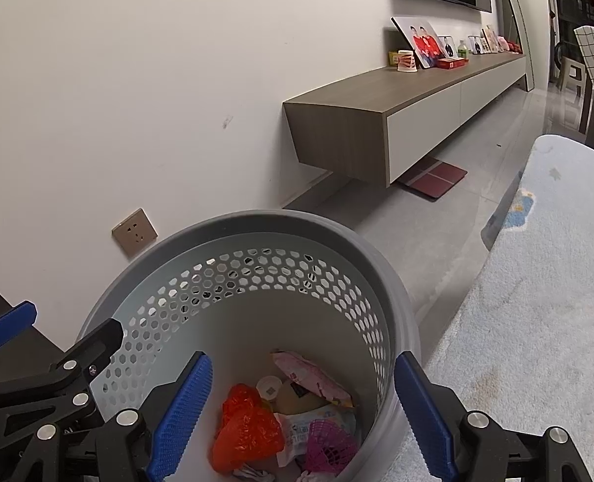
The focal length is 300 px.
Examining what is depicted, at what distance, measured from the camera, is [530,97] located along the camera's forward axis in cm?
190.6

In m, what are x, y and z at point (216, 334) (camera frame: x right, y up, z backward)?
(-0.094, -0.107, -0.332)

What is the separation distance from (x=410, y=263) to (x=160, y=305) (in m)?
0.677

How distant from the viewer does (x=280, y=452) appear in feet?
0.955

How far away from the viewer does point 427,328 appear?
2.090 feet

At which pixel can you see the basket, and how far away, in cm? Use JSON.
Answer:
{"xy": [252, 219], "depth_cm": 26.9}

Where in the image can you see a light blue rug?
(573, 345)

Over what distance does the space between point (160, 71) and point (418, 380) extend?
2.360 ft

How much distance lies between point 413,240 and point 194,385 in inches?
33.19

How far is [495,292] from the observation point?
176 mm

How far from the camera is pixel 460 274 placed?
0.720 metres

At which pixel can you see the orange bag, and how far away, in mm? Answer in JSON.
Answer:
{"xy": [247, 431], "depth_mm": 272}

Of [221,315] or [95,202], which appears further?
[95,202]

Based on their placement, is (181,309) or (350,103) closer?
(181,309)

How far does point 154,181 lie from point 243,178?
0.831ft

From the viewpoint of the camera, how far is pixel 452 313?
647mm

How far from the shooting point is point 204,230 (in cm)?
27.6

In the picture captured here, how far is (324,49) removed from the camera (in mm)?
819

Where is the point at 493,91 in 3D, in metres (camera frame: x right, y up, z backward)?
(1.001, 0.834, -1.202)

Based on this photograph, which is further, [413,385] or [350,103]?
[350,103]
